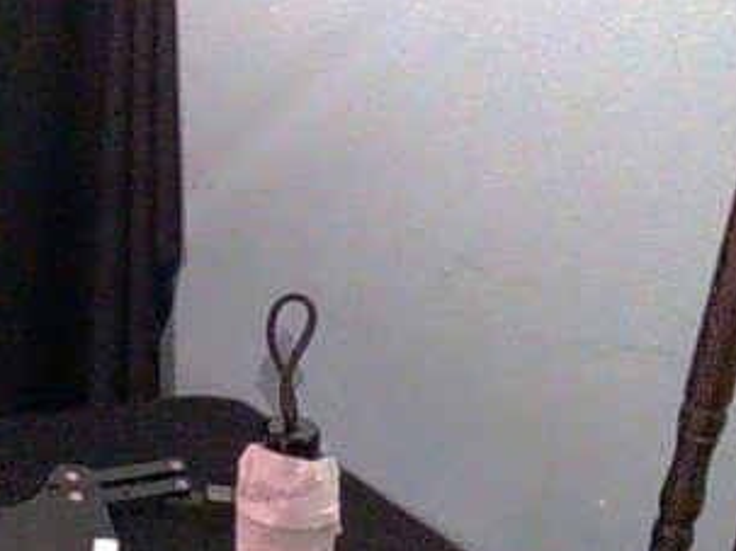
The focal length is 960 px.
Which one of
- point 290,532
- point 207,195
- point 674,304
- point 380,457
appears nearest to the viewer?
point 290,532

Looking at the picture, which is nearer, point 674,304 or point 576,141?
point 674,304

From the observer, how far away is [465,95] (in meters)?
0.61

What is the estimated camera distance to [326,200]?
2.415 feet

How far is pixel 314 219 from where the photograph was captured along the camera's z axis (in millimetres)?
750

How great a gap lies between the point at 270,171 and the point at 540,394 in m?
0.33

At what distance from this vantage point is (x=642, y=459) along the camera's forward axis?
0.52m

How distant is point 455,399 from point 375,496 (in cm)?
10.9

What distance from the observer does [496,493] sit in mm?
607

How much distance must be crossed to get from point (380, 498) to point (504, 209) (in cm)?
23.2

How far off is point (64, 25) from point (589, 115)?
55.8 cm

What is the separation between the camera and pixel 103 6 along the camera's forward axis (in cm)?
89.1

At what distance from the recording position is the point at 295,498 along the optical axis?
12.1cm

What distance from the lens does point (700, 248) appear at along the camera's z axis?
1.598ft

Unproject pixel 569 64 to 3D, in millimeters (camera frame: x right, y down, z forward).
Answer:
(107, -114, 543)

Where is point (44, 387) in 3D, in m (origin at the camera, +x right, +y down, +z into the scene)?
(-0.327, 0.114, 0.935)

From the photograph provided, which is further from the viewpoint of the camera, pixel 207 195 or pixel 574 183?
pixel 207 195

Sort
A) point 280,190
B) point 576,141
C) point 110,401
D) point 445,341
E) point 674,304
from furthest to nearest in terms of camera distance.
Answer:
1. point 110,401
2. point 280,190
3. point 445,341
4. point 576,141
5. point 674,304

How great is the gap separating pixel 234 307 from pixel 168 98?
21.9 cm

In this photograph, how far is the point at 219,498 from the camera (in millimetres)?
358

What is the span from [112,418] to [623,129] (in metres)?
0.48

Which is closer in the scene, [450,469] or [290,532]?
[290,532]

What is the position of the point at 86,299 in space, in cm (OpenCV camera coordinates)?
(-28.3, 2.4, 93.5)
